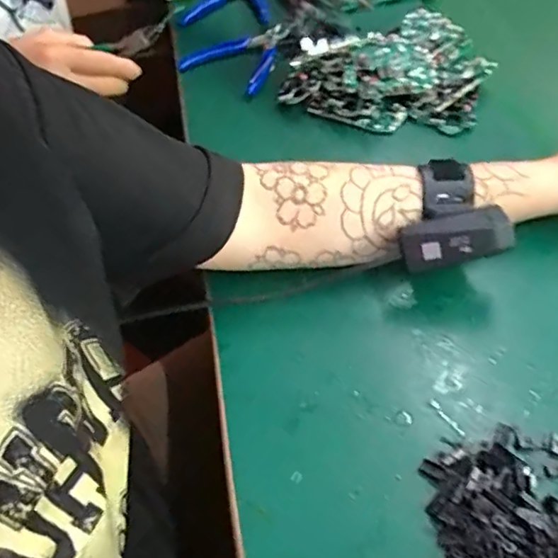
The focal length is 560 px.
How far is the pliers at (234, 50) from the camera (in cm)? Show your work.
Edges: (178, 69), (291, 32)
Physical span parallel to the image plane ≈ 13.3 cm
Span in the image = √((291 − 178)² + (69 − 32)²) = 119 px
Depth = focal length × physical span ÷ span in the image = 560 × 13.3 ÷ 119 = 62.6 cm
